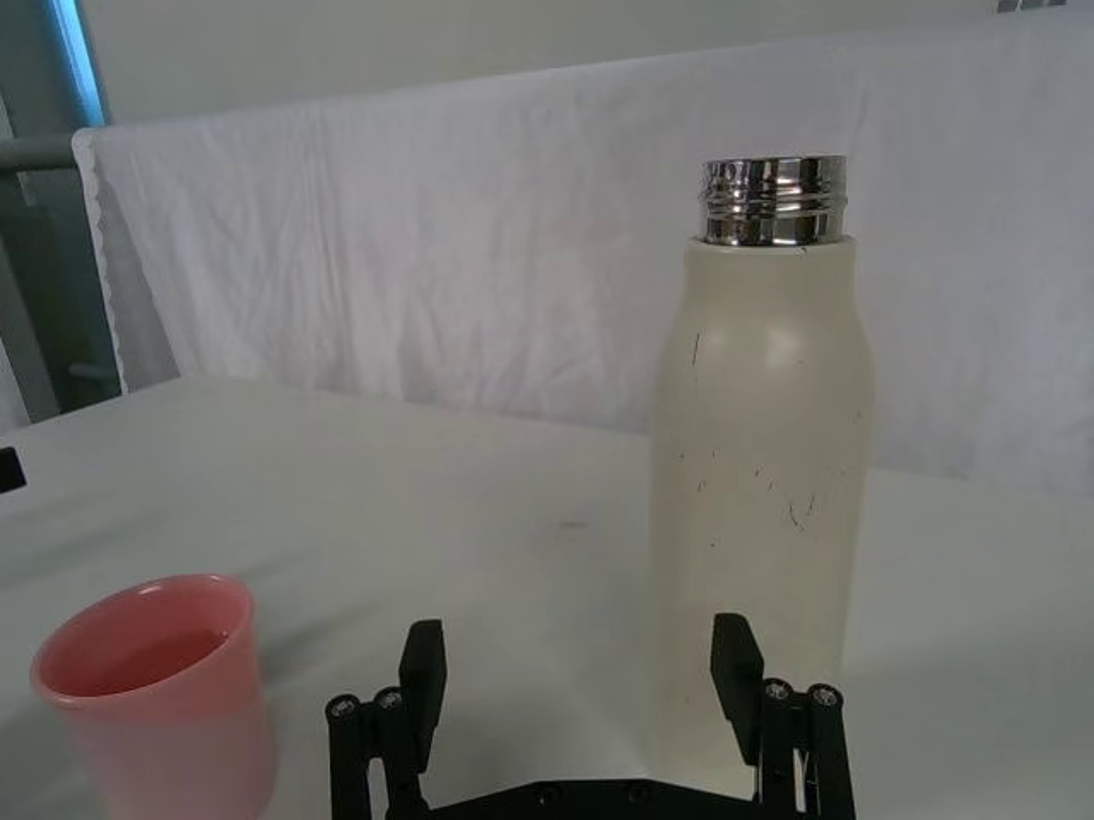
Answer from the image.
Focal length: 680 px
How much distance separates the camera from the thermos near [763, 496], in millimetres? 171
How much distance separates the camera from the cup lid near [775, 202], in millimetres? 158
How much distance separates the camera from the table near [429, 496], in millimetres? 519
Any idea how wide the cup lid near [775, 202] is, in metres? 0.020
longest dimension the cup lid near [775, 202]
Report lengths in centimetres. 3.4
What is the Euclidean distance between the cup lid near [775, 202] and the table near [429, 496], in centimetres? 40.5
